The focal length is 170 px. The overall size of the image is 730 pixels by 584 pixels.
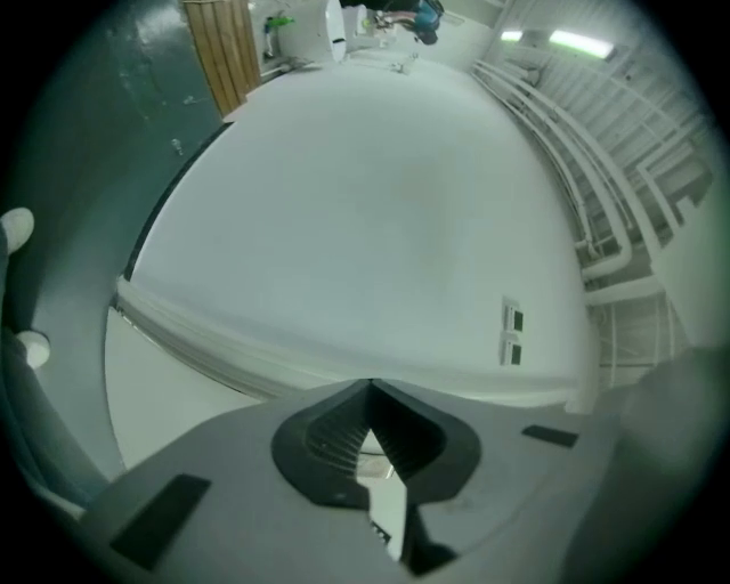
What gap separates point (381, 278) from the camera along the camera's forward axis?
0.479 m

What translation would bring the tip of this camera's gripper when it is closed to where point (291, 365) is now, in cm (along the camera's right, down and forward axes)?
(-19.1, 12.1, 27.2)

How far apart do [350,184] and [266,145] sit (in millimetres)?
476

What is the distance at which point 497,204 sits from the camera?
2.056ft

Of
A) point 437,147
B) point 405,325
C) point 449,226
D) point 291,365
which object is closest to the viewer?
point 291,365

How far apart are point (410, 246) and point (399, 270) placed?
9.0 centimetres

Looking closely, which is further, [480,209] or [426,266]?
[480,209]

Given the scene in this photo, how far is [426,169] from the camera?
0.610m

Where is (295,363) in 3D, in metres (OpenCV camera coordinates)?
(-0.173, 0.170, 0.387)

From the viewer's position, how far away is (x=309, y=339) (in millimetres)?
420

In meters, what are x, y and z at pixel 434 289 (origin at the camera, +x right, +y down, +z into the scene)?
(0.200, -0.015, 0.492)

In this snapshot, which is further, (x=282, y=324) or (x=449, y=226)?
(x=449, y=226)

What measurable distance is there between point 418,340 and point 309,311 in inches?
11.86

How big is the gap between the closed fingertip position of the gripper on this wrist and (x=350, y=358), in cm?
33.3

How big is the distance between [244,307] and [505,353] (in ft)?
2.720

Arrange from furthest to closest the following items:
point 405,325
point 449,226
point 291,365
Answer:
point 449,226 > point 405,325 > point 291,365

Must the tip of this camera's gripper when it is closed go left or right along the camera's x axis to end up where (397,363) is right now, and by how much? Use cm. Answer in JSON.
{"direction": "right", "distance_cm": 7.3}

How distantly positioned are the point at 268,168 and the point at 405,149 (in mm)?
585

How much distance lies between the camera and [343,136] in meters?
0.609

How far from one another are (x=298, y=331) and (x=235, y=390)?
0.222 m

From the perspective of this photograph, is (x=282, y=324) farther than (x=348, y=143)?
No

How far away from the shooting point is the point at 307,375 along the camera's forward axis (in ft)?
1.247

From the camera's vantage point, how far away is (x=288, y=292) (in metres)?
0.440

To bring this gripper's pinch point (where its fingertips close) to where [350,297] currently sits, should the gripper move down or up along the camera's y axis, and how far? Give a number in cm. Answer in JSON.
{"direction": "up", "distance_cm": 4.5}

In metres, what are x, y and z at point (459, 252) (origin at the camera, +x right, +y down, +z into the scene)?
(0.313, -0.141, 0.533)

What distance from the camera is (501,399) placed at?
1.369 feet

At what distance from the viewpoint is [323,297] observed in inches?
17.66
